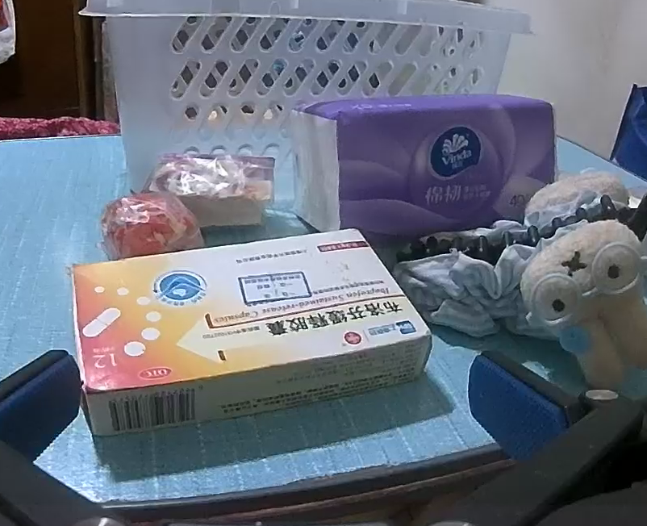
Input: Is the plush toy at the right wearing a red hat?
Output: No, it's wearing round glasses.
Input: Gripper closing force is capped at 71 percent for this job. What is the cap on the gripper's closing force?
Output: 71 percent
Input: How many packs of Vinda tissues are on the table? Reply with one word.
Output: One
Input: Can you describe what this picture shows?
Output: A gripper faces a blue-covered table holding a medicine box, a purple tissue pack, small wrapped items, a plush toy with hair ties, and a plastic basket.
Input: The basket at (306, 59) — depth? Tell me briefly.
Output: Estimated at 325 mm.
